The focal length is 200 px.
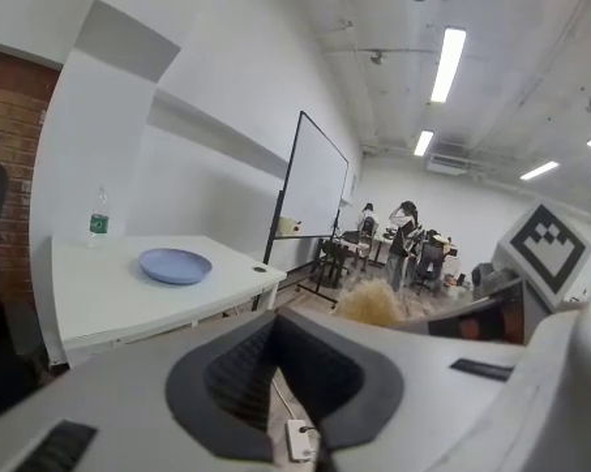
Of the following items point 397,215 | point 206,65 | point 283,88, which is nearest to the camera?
point 206,65

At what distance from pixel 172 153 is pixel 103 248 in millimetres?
720

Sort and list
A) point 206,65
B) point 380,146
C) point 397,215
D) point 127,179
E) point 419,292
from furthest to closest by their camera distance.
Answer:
point 380,146, point 419,292, point 397,215, point 206,65, point 127,179

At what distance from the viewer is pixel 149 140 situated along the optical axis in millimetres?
833

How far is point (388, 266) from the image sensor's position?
10.781 ft

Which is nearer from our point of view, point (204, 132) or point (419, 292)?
point (204, 132)

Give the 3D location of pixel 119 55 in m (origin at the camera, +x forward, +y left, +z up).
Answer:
(0.376, 0.655, 0.699)

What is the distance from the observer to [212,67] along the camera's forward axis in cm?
94.9

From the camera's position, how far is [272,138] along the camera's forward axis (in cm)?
172.2

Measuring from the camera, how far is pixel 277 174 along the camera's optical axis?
2014mm

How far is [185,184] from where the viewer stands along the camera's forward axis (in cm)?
114.0

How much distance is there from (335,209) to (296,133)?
117.8cm

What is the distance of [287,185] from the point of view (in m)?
1.35

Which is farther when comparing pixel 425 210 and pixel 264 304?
pixel 425 210

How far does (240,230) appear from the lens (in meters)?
1.76

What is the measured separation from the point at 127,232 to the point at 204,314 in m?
0.81

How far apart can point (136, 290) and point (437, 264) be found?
4.66m

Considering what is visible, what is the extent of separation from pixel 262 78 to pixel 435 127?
369.5 cm

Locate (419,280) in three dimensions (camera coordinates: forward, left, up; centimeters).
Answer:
(381.3, -254.5, -94.8)

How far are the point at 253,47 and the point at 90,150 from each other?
1503mm

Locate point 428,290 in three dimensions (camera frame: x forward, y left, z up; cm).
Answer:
(382.8, -279.5, -116.2)

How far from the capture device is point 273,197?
2.07 metres

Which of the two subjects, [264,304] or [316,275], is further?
[316,275]
